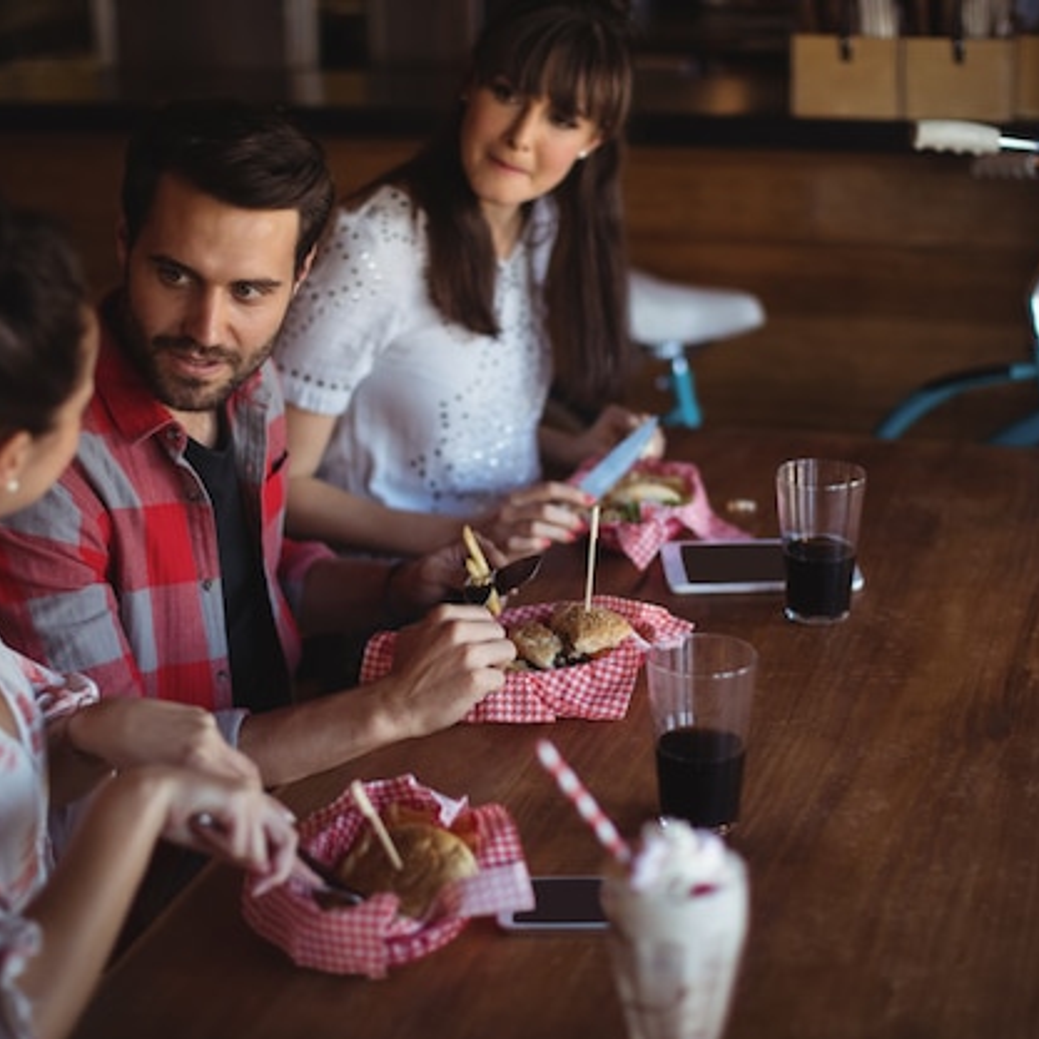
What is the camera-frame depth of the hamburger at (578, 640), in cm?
193.2
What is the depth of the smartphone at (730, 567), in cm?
223.2
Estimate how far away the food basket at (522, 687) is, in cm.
185.4
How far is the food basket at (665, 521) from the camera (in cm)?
232.4
